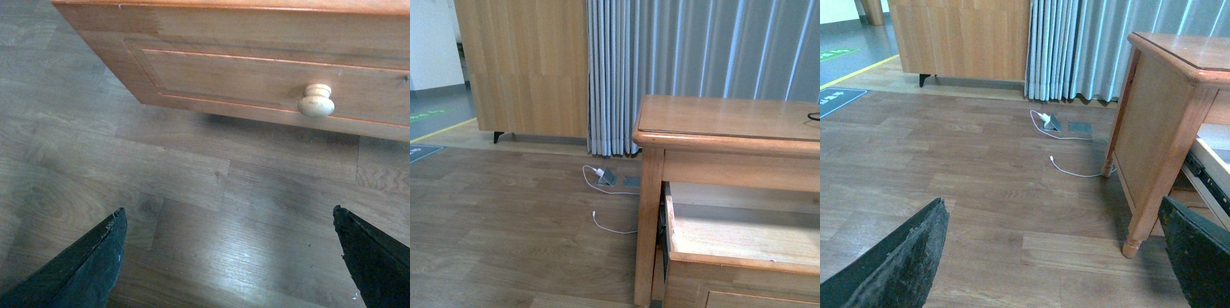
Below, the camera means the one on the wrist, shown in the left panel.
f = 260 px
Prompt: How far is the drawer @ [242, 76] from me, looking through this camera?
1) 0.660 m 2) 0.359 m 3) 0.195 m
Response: 3

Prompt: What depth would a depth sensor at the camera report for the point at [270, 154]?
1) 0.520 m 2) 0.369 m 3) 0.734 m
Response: 1

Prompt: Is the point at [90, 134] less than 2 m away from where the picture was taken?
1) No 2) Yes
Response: 2

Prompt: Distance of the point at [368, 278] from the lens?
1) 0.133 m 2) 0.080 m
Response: 2

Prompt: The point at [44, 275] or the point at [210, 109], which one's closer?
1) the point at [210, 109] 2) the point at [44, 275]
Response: 2

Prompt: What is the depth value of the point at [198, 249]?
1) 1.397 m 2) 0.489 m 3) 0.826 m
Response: 2

